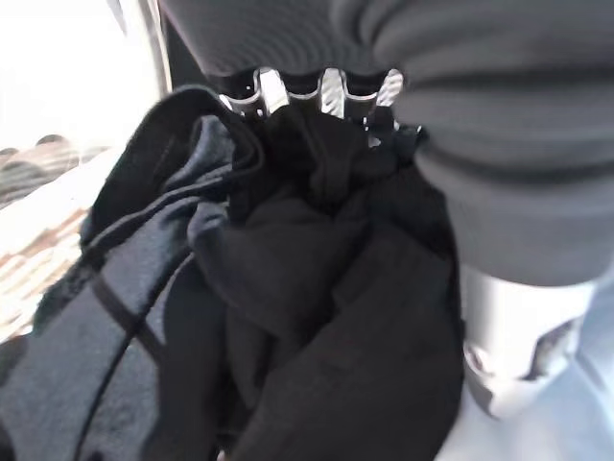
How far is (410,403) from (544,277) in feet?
0.140

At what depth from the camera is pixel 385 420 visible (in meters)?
0.073

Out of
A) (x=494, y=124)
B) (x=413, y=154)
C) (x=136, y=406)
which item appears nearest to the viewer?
(x=494, y=124)

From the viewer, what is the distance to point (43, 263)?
0.118 meters

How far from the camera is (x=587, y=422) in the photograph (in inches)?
4.24

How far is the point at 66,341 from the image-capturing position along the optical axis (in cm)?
7.0

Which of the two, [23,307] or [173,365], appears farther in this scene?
[23,307]

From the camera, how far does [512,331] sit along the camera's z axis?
61 mm

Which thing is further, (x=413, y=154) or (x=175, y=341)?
(x=413, y=154)

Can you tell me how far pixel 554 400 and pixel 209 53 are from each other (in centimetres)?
15.4

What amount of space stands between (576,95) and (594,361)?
0.418 ft

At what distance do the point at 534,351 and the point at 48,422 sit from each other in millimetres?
102

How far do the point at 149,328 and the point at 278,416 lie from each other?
3.7 centimetres

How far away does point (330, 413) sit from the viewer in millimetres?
69

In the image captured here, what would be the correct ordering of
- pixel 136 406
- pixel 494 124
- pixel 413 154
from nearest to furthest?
pixel 494 124 < pixel 136 406 < pixel 413 154

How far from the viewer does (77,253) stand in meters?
0.124

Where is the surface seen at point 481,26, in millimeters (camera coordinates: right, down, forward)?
(20, -26, 35)

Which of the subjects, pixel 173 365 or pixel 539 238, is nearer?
pixel 539 238

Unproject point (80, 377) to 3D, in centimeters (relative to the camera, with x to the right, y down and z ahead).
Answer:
(-5.1, 2.9, 6.7)

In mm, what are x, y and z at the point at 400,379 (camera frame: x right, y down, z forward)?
(21, 31, 72)

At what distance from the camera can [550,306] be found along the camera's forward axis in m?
0.055

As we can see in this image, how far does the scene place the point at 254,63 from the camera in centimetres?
6.4

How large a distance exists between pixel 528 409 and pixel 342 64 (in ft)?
0.423
